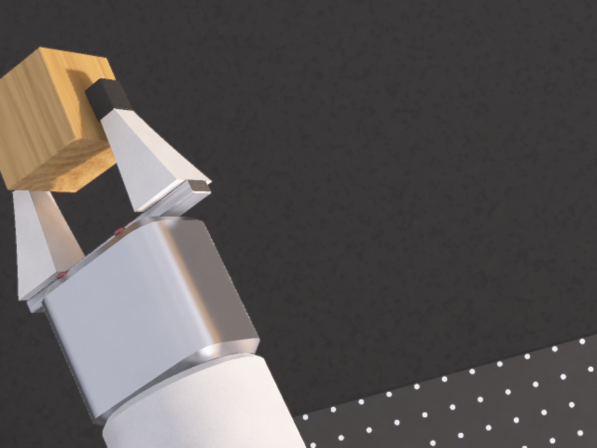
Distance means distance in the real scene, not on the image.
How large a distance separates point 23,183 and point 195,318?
0.101 m

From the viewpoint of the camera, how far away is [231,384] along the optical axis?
1.624 ft

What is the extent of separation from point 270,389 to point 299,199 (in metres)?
1.048

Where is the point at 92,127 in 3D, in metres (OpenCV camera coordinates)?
(-0.082, -0.039, 0.537)

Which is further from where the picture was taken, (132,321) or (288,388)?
(288,388)

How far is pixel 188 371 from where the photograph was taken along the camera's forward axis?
0.494 m

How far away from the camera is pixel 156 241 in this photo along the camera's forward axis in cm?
50.8

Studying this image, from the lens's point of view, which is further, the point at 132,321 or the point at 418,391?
the point at 418,391

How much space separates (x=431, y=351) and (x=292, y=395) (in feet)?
0.541

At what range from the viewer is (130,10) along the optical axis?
159.0cm

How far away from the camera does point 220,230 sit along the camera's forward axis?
1.546m

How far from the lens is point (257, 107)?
1571mm

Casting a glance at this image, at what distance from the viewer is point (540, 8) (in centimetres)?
159.3

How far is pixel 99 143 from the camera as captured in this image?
1.771ft

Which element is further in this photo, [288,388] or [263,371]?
[288,388]

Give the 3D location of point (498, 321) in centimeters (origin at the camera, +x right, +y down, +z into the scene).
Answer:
(22.7, 11.1, 153.0)

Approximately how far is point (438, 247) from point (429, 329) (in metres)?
0.095
